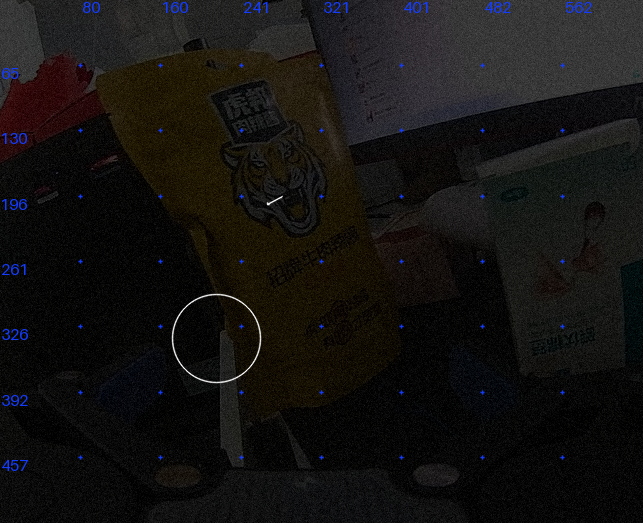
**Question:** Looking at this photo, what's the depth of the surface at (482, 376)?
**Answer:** 4.2in

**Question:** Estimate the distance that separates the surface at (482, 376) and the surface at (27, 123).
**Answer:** 26.5in

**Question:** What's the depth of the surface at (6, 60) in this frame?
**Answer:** 65.8in

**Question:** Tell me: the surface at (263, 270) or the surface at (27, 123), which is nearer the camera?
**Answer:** the surface at (263, 270)

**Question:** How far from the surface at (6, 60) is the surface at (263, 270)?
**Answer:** 94.1in

